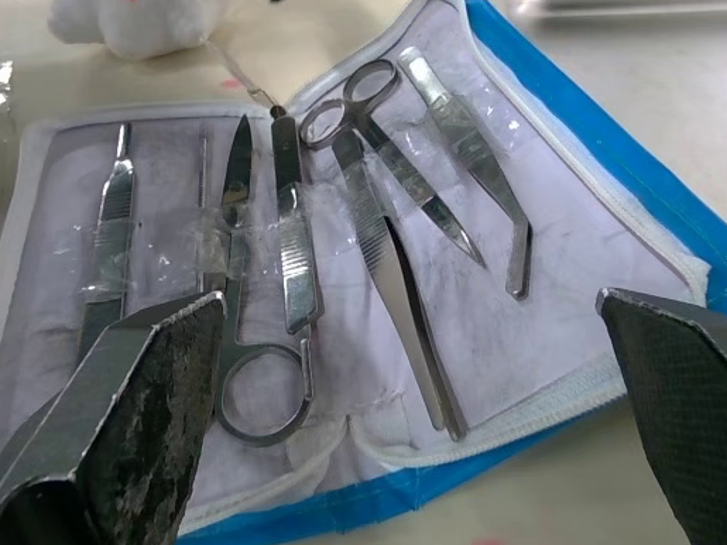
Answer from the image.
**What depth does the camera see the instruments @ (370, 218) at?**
about 15.4 cm

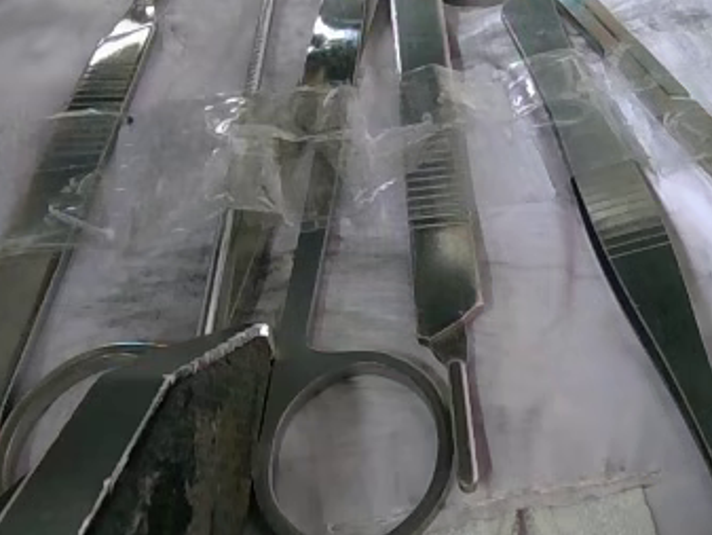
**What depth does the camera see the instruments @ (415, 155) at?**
about 12.7 cm

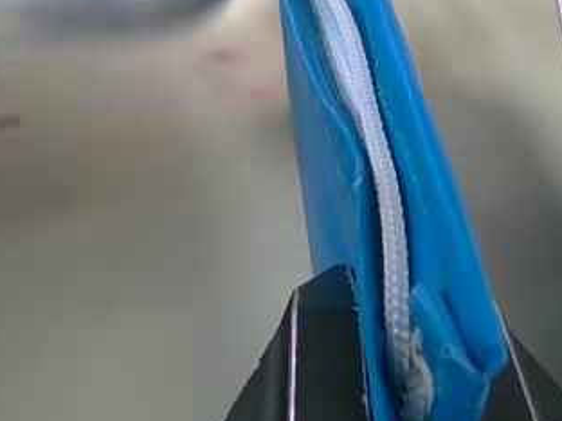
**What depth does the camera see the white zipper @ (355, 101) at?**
about 9.2 cm

